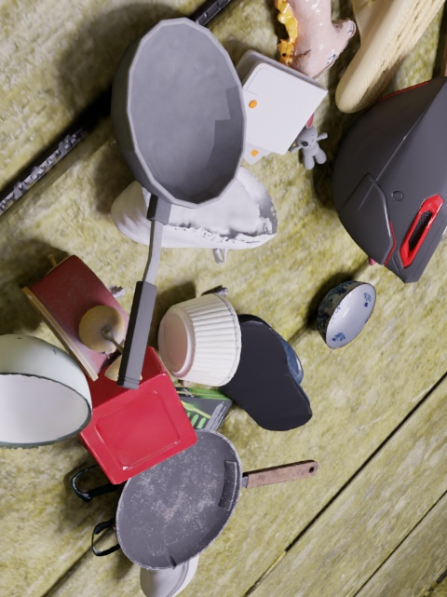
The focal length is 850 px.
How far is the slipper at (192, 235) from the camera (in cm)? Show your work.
Edge pixels: (116, 228), (274, 205)
Real span parallel to the image plane: about 17.7 cm
Apparent span = sqrt((274 - 116)^2 + (228 - 205)^2) = 160 px
Depth = focal length * real span / apparent span = 850 * 17.7 / 160 = 94.0 cm
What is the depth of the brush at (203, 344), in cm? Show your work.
Edge pixels: (209, 293), (209, 386)
Real span parallel to the image plane: about 12.4 cm
Apparent span = 386 - 293 = 93 px
Depth = focal length * real span / apparent span = 850 * 12.4 / 93 = 113.3 cm
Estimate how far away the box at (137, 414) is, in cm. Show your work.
Edge pixels: (83, 444), (176, 392)
Real span parallel to the image plane: about 12.7 cm
Apparent span = sqrt((176 - 83)^2 + (444 - 392)^2) = 107 px
Depth = focal length * real span / apparent span = 850 * 12.7 / 107 = 100.9 cm
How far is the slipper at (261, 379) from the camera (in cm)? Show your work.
Edge pixels: (239, 315), (304, 424)
Real span parallel to the image plane: about 18.0 cm
Apparent span = sqrt((304 - 239)^2 + (424 - 315)^2) = 127 px
Depth = focal length * real span / apparent span = 850 * 18.0 / 127 = 120.5 cm
